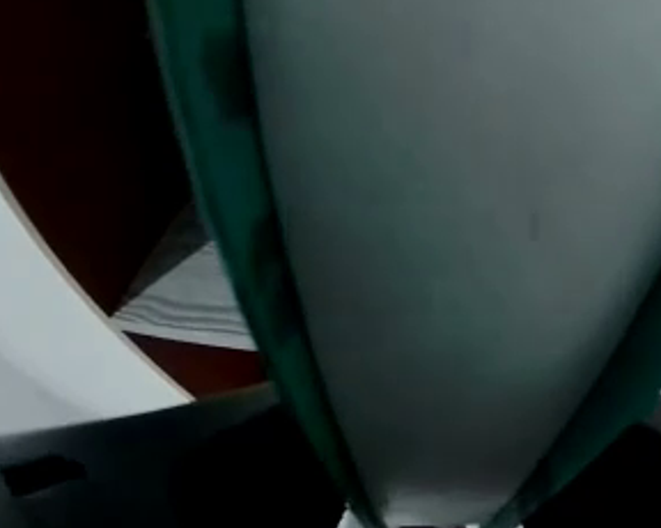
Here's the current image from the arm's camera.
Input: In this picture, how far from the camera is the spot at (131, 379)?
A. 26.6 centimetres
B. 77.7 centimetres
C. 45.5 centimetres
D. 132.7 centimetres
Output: B. 77.7 centimetres
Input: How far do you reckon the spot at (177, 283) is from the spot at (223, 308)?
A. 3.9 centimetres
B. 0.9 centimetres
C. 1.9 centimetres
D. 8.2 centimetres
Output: A. 3.9 centimetres
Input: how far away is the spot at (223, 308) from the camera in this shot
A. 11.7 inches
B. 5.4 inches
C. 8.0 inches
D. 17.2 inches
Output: C. 8.0 inches
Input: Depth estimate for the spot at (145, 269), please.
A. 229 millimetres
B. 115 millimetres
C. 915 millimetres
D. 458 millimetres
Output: A. 229 millimetres
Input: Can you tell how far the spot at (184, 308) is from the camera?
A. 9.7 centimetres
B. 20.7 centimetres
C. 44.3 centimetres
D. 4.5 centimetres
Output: B. 20.7 centimetres
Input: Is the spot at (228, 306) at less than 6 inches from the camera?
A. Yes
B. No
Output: B. No
